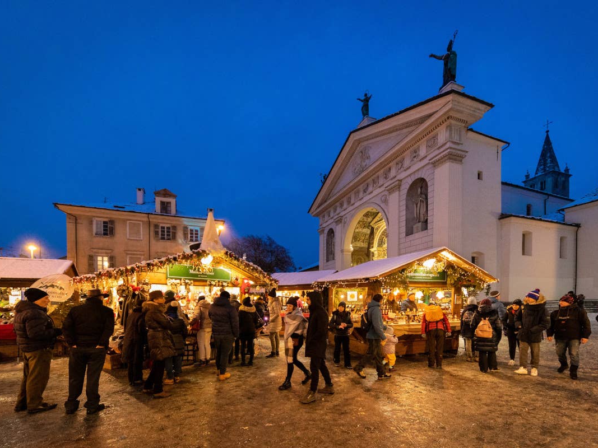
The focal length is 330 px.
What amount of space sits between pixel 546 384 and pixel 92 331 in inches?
326

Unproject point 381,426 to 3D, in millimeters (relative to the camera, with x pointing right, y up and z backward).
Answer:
(1168, -2858, -4558)

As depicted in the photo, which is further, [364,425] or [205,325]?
[205,325]

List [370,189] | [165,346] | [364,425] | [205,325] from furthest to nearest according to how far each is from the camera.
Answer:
1. [370,189]
2. [205,325]
3. [165,346]
4. [364,425]

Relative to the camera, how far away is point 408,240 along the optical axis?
1919 cm

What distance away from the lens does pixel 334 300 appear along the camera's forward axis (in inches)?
540

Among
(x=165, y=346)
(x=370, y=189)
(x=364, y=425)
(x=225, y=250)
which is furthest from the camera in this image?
(x=370, y=189)

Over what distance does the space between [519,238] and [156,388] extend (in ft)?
62.0

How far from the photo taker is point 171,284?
33.1 ft

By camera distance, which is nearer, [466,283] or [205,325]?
[205,325]

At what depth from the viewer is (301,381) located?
21.8 ft

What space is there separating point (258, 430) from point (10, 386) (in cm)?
570

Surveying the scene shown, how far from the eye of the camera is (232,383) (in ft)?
21.9

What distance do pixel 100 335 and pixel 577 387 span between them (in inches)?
339

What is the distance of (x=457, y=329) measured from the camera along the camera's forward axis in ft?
32.1

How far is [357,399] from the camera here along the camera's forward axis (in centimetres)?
562

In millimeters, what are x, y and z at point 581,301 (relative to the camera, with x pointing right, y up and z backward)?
(7786, -2139, -8679)

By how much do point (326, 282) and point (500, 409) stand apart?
8580 millimetres

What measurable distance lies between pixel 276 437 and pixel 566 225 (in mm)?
23101

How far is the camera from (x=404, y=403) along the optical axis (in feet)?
17.8

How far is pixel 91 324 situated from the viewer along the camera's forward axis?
4.97m

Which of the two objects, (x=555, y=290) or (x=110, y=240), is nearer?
(x=555, y=290)

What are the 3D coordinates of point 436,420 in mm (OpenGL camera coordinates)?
(2033, -2901, -4738)
